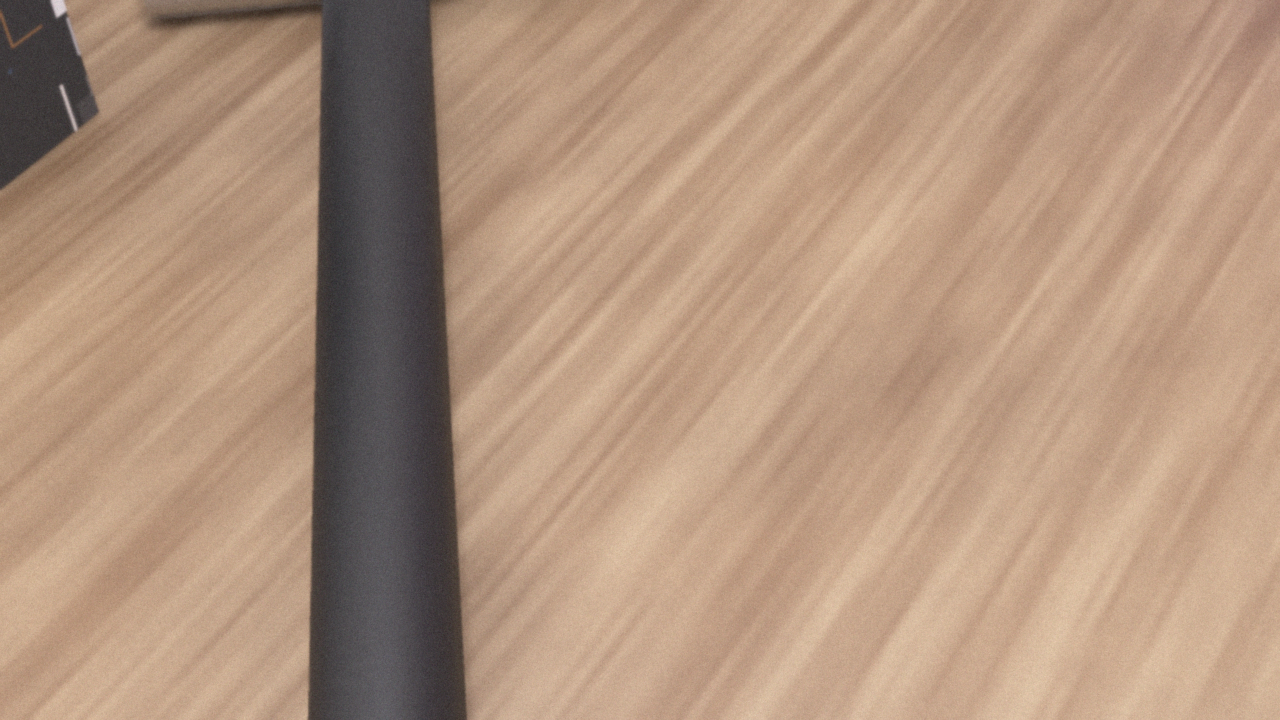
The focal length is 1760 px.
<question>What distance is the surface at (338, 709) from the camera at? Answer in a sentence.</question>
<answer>I'd say 26.7 cm.</answer>
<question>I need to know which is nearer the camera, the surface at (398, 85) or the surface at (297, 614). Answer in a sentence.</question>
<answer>That's the surface at (297, 614).</answer>
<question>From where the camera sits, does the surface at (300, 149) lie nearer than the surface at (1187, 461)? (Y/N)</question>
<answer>N</answer>
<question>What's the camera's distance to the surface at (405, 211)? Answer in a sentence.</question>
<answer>I'd say 34.4 cm.</answer>
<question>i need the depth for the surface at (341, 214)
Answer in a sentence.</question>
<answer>Its depth is about 34.4 cm.</answer>
